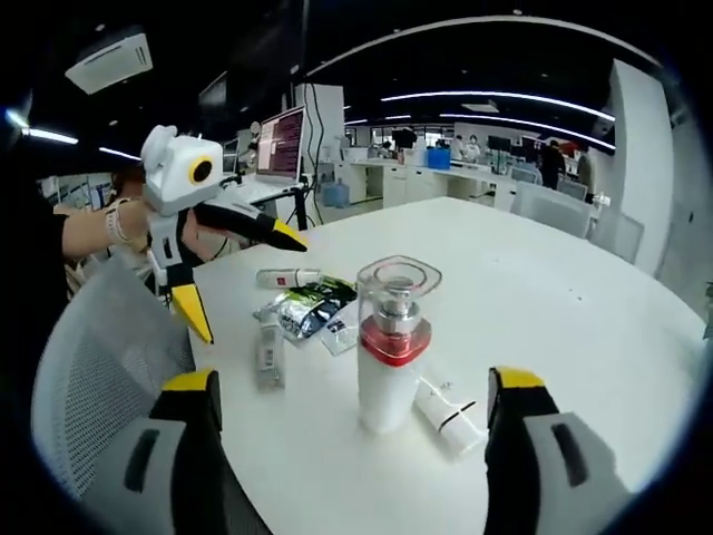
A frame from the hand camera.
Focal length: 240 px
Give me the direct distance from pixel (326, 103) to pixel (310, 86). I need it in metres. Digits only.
0.514
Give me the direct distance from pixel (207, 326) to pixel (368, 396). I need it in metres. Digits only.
0.127
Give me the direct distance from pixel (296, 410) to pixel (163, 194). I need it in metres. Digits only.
0.241
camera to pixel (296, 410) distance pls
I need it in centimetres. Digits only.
20.4
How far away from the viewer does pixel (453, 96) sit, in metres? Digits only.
3.778
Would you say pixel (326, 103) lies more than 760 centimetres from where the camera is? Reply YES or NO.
NO
